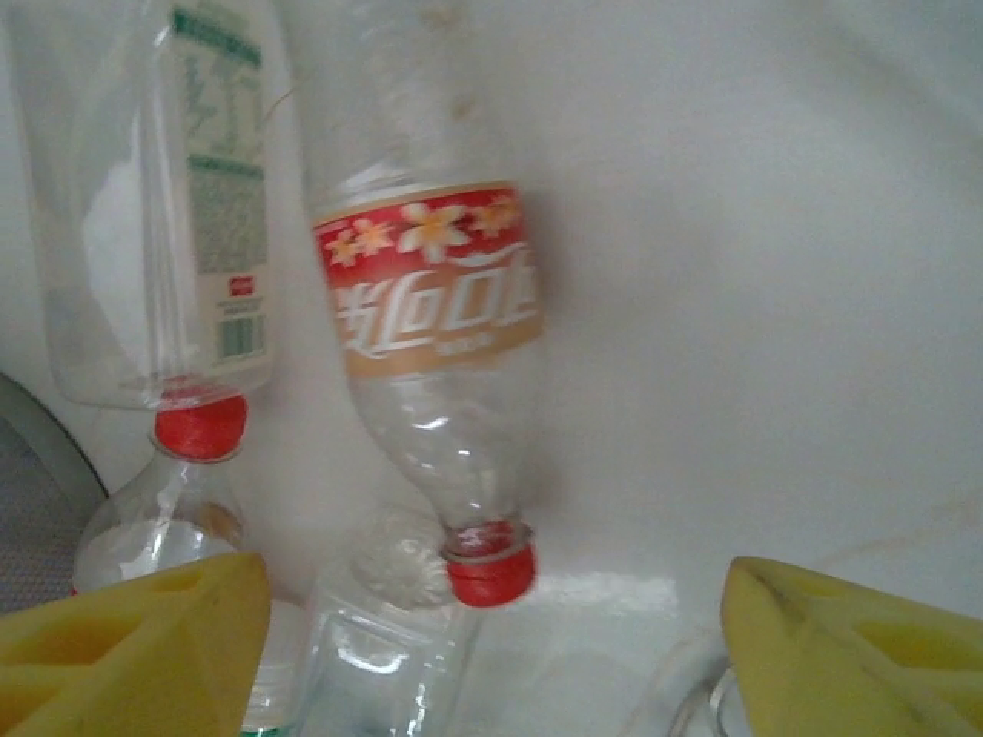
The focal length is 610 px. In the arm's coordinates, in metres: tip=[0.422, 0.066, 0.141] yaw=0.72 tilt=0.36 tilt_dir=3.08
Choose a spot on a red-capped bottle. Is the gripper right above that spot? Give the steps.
Red-capped bottle: pixel (438, 340)
Going straight down, the gripper lands at: (587, 392)
Error right in the image ≈ -0.033 m
Error up in the image ≈ 0.026 m
Image right, in the arm's axes = (cos(yaw), sin(yaw)) = (cos(0.72), sin(0.72)) = (0.752, 0.659)
Image up, in the arm's axes = (-sin(yaw), cos(yaw)) = (-0.659, 0.752)
Move = error right × image right + error up × image up = -0.033 × (0.752, 0.659) + 0.026 × (-0.659, 0.752) = (-0.042, -0.002) m
Goal = tip + move = (0.422, 0.066) + (-0.042, -0.002) = (0.380, 0.064) m
Distance to move = √((-0.042)² + (-0.002)²) = 0.042 m
Lined up (within 0.02 m)? 0.042 ≥ 0.02, so no
